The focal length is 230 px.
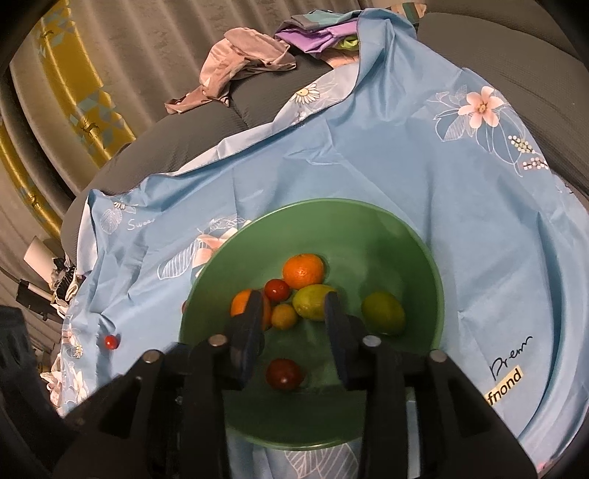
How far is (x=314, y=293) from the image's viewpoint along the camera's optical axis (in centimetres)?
19.6

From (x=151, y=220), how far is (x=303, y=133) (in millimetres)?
444

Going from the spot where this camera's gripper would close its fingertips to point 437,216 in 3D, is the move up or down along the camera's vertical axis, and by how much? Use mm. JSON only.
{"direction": "up", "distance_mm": 66}

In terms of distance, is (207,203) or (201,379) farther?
(207,203)

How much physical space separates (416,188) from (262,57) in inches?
17.60

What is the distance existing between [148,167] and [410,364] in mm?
626

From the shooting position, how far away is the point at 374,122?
0.43m

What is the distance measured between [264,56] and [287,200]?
1.234 feet

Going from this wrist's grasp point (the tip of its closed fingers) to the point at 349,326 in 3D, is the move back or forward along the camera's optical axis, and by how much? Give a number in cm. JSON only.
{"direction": "back", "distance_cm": 4.2}

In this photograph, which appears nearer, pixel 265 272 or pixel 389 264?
pixel 389 264

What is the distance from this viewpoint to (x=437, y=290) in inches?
4.51

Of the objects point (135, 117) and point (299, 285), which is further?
point (135, 117)

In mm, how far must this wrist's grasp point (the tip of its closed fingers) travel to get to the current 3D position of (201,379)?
80

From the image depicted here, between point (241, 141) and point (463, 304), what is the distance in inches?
20.25

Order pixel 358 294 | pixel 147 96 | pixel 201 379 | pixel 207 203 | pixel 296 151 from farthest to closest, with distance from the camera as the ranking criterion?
pixel 147 96 → pixel 207 203 → pixel 296 151 → pixel 358 294 → pixel 201 379

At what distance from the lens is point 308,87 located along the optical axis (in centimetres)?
42.2

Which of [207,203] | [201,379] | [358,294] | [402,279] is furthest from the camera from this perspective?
[207,203]

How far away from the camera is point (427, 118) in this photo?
36.3cm

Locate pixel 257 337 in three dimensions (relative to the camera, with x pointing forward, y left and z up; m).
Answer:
(0.087, 0.016, -0.040)

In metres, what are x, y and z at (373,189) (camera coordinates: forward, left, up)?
(0.305, -0.111, 0.073)

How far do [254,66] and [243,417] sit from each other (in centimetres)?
65.2

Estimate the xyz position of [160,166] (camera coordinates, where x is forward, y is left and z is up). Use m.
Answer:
(0.477, 0.343, 0.189)

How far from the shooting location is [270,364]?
0.573ft

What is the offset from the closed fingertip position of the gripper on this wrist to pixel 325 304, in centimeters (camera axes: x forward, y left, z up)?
(-2.0, -1.4, 0.5)

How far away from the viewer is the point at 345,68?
0.40m

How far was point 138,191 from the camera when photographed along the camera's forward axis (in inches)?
17.87

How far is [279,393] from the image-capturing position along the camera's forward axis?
167 mm
